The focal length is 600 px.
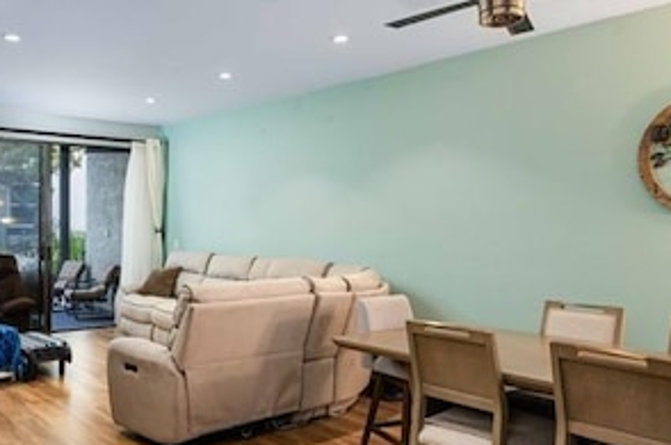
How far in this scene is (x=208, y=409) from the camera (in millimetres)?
3545

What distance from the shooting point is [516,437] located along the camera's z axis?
276cm

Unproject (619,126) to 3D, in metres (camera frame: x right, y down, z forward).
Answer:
(1.76, -0.61, 4.12)

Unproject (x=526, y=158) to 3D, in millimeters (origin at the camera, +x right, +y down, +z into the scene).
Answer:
(1322, -456, 4547)

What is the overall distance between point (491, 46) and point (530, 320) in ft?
6.68

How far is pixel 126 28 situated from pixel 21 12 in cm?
67

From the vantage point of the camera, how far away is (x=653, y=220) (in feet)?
13.1

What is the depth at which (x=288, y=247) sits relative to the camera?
643cm

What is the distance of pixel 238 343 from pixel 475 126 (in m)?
2.50

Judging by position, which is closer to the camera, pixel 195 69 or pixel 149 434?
pixel 149 434

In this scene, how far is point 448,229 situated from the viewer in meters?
4.99

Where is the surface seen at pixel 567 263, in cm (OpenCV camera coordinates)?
(153, 28, 434)

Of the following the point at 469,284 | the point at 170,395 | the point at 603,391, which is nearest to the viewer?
the point at 603,391

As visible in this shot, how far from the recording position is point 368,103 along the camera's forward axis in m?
5.61

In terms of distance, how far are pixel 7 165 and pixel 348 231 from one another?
13.9 ft

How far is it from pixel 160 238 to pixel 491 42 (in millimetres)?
5138

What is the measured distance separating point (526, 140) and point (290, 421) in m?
2.61

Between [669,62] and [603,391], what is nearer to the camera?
[603,391]

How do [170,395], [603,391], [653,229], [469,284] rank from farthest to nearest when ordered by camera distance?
[469,284], [653,229], [170,395], [603,391]

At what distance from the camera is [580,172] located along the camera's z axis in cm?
429

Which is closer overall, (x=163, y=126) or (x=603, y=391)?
(x=603, y=391)

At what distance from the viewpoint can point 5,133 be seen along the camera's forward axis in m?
6.62

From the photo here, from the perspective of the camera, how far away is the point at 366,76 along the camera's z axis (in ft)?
18.2
